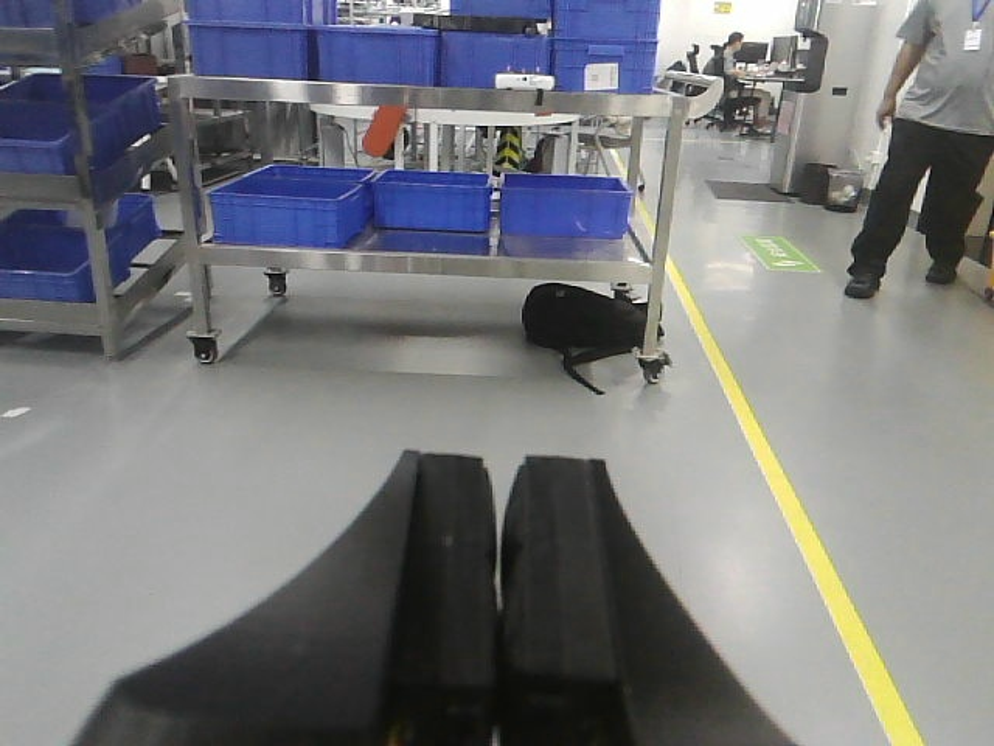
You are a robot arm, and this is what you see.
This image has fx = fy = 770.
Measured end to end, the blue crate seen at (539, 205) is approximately forty-three centimetres.
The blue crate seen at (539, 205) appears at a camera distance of two hundred sixty centimetres.
